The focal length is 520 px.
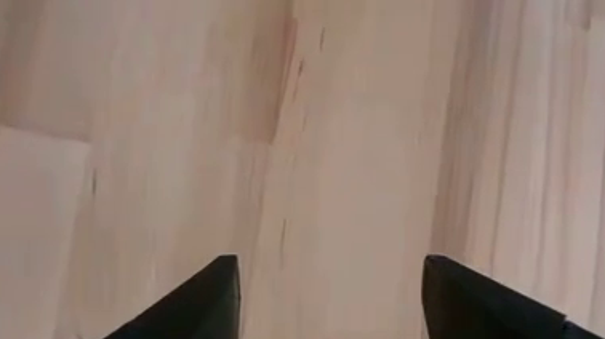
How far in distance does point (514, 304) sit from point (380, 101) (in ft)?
0.804

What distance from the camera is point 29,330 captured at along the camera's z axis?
235mm

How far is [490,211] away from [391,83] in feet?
0.357

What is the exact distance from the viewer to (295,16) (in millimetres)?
300

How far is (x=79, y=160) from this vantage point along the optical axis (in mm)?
249

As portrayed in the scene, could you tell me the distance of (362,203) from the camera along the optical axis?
0.307 m

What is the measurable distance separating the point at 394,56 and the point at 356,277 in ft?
0.450

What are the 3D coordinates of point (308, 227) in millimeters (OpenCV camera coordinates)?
(3, 33, 293)

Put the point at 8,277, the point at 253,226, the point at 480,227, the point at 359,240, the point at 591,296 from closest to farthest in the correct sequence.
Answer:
the point at 8,277
the point at 253,226
the point at 359,240
the point at 480,227
the point at 591,296

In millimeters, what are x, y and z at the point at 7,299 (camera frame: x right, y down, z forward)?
(-136, 60, 232)

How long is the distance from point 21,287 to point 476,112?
284 mm

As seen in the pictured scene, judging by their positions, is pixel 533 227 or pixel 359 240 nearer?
pixel 359 240

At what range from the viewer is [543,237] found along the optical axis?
360 millimetres

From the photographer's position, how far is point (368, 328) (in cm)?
30.3

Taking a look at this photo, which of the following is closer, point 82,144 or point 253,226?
point 82,144

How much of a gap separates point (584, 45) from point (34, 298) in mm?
398

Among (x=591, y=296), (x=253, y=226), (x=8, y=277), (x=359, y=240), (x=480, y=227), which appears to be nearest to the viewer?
(x=8, y=277)

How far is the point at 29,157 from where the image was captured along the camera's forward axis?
0.789ft

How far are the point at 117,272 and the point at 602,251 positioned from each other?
0.338 m

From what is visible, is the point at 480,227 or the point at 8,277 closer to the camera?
the point at 8,277

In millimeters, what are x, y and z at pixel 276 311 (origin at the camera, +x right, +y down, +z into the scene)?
(-15, 78, 281)

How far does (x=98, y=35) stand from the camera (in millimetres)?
257

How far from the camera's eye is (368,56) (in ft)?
1.039
